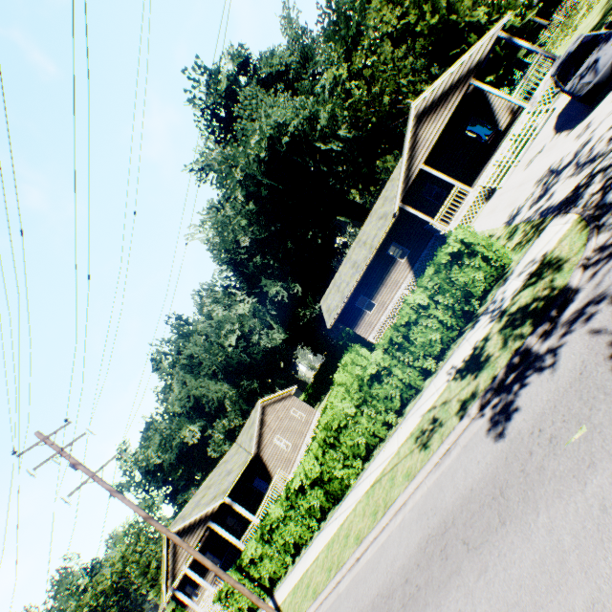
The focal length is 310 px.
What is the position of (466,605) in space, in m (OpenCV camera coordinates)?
(2.38, 4.45, 4.54)

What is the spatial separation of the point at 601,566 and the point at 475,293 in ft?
25.7

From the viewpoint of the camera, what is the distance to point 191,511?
21.4 m

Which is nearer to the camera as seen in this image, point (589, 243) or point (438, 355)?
point (589, 243)

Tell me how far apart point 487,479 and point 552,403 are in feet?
5.90

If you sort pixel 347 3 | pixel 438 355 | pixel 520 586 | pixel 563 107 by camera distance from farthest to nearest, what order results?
pixel 347 3, pixel 563 107, pixel 438 355, pixel 520 586

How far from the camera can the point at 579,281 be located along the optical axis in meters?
6.24

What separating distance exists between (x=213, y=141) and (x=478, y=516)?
52.0m

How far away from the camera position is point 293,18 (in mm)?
47188

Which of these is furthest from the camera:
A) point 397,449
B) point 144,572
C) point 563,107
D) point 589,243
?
point 144,572

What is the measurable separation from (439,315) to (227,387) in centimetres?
6104

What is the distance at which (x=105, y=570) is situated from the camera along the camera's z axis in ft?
258

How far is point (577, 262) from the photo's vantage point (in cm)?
652

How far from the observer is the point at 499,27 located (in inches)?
642

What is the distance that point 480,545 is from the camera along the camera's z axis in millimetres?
4906

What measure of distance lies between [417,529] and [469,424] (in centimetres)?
258

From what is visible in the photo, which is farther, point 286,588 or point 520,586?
point 286,588

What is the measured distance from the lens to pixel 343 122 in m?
35.8

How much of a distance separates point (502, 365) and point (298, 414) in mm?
30073

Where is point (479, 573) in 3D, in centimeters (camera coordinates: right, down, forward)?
(263, 405, 464)

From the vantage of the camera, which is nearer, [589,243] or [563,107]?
[589,243]

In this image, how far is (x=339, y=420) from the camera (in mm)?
12250

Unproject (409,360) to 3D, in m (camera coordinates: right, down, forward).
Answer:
(3.69, 1.92, 10.89)
